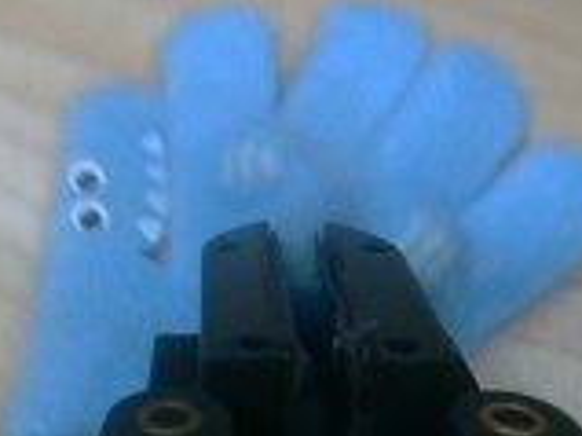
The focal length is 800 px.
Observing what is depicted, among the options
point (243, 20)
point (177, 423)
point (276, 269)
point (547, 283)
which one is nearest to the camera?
point (177, 423)

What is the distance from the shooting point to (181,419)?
0.07 meters

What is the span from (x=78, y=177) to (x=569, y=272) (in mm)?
73

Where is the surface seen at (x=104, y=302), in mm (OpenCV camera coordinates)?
(-24, 11, 101)

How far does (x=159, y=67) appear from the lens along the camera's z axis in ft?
0.45

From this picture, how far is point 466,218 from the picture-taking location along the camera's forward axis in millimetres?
116

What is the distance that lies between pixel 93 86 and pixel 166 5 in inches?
0.92

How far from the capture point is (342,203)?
4.54 inches

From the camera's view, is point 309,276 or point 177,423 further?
point 309,276

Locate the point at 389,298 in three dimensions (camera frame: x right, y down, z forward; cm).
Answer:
(1.0, 0.9, 8.7)

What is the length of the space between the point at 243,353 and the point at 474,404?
0.02 meters

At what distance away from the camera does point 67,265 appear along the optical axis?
4.21 inches

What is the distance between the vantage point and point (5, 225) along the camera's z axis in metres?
0.13

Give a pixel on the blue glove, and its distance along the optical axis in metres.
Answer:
(301, 188), 0.116 metres

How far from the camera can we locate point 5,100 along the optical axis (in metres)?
0.14

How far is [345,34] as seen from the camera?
0.14 m

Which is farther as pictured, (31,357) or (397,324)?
(31,357)

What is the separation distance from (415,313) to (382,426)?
0.044ft
